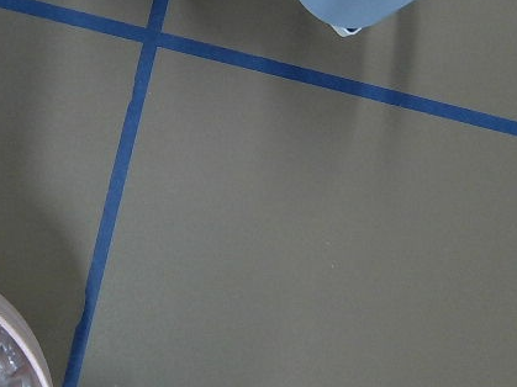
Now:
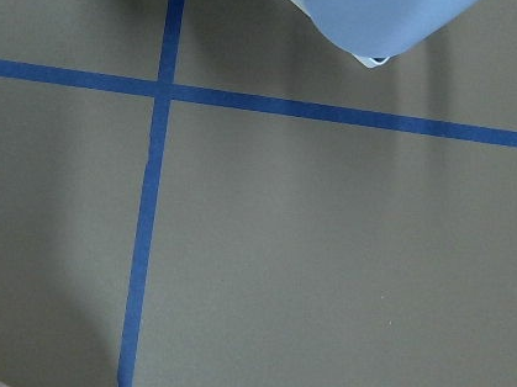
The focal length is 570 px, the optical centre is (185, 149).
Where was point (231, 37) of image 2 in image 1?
out of view
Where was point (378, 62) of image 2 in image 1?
[350, 32]
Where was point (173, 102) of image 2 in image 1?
[159, 49]
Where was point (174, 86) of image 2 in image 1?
[162, 35]
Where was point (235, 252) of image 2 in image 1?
[201, 190]
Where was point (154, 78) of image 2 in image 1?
[144, 25]
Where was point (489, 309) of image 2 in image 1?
[420, 264]
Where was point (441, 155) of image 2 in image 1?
[396, 123]
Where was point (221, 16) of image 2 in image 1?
out of view
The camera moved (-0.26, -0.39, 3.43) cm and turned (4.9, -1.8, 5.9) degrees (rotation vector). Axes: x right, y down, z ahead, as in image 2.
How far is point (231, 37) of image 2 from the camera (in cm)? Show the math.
Match in image 1: out of view, so can't triangulate
Depth by eye ≈ 35.7 cm
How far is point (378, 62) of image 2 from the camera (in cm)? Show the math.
Match in image 1: (350, 32)
Lens distortion: small
Without the rotation = (350, 32) rotated by (-4.9, 1.8, -5.9) degrees = (357, 64)
Parallax in x = 357 − 378 = -21 px
Pixels from centre = 357 − 185 = 172 px
Depth = (focal length × move right − pixels from centre × move ahead) ÷ parallax = (570 × (-0.26) − 172 × 3.43) ÷ (-21) = (-148.2 − 589.96) ÷ (-21) = -738.16 ÷ (-21) = 35.2 cm
